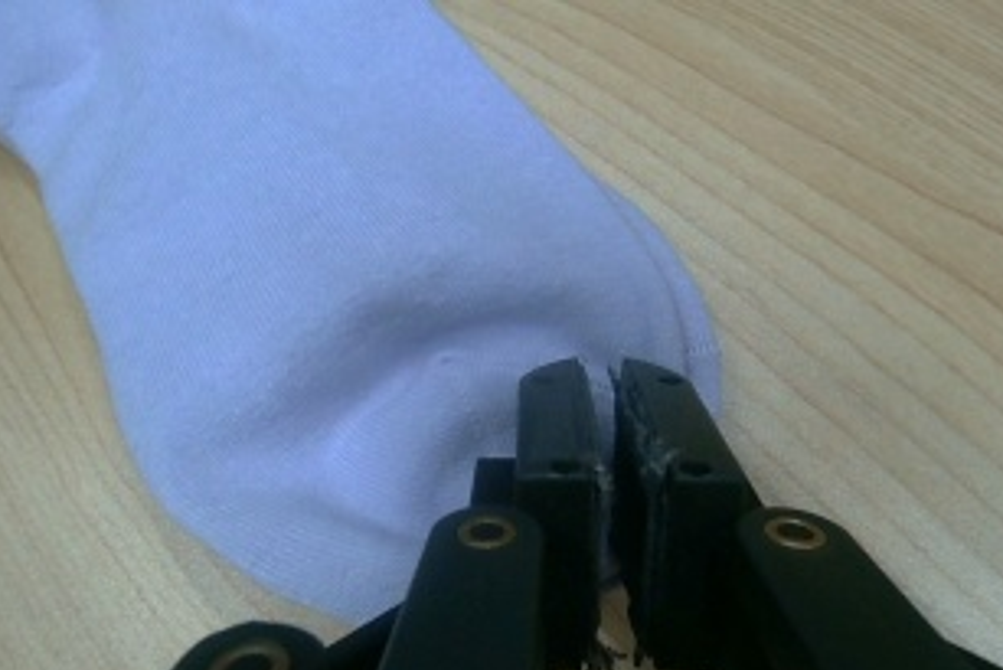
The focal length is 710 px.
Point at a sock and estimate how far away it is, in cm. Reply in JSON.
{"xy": [347, 246], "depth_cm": 10.1}
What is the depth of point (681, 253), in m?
0.130
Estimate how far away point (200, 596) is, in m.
0.108
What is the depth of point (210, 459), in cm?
9.3
